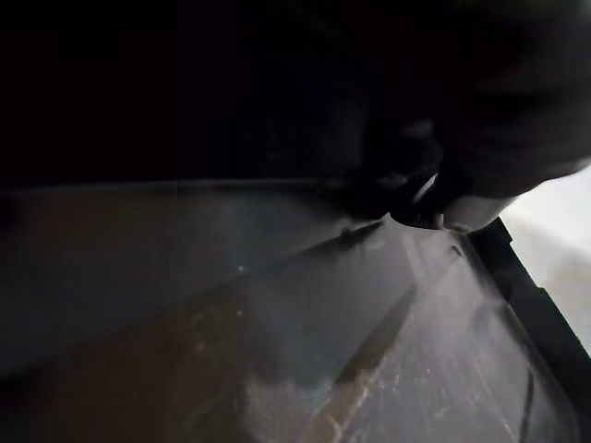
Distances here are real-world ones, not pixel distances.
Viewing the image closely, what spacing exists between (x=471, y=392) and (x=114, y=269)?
0.151m

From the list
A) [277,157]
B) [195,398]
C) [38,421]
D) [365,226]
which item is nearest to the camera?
[38,421]

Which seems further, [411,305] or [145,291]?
[411,305]

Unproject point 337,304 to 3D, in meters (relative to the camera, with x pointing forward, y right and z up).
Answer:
(0.101, 0.013, -0.027)

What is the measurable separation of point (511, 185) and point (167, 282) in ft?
0.289

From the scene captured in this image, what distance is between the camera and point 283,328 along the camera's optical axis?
83mm

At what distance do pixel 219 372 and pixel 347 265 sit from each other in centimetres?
6.1

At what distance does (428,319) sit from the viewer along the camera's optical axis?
0.133 m

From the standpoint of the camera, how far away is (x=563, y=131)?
5.1 cm

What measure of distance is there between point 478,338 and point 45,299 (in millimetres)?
187

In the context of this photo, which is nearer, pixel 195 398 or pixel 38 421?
pixel 38 421

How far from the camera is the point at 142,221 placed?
0.068m

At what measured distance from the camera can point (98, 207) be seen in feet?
0.208

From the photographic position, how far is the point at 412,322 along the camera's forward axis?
0.413 feet

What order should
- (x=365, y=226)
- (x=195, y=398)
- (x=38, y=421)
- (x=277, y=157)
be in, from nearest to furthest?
(x=38, y=421) → (x=195, y=398) → (x=277, y=157) → (x=365, y=226)

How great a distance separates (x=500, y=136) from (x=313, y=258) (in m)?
0.064

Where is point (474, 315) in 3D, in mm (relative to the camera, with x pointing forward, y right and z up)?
(163, 102, -51)

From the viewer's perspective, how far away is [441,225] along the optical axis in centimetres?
9.1

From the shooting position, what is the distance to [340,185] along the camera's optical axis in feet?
0.362

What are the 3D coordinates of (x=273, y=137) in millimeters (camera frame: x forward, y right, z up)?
(84, -8, 27)

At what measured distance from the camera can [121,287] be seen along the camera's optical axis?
0.208 feet

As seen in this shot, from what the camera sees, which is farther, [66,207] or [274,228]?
[274,228]

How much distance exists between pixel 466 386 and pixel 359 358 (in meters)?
0.067
